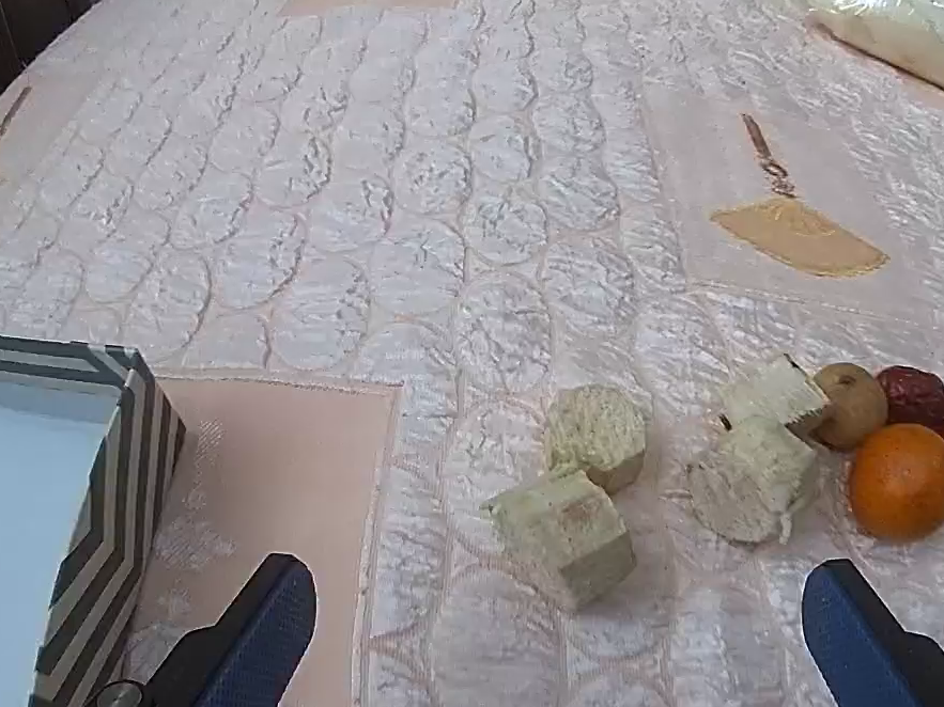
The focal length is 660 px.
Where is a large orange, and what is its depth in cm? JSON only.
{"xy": [900, 482], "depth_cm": 15.4}
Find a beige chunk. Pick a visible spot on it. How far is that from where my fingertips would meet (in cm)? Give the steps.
Where the fingertips would meet: at (554, 568), depth ≈ 13.1 cm
Beige chunk: at (562, 530), depth ≈ 13.2 cm
Ahead = object depth - fingertip depth = 13.2 - 13.1 = 0.1 cm
Right of the fingertips ≈ 0.2 cm
Down from the fingertips ≈ -0.8 cm
Straight-line distance = sqrt(ahead^2 + right^2 + down^2) = sqrt(0.1^2 + 0.2^2 + (-0.8)^2) = 0.8 cm
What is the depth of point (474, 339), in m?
0.191
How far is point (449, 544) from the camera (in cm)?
15.7
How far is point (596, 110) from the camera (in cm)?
27.0
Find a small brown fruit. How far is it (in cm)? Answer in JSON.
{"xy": [853, 390], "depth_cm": 17.4}
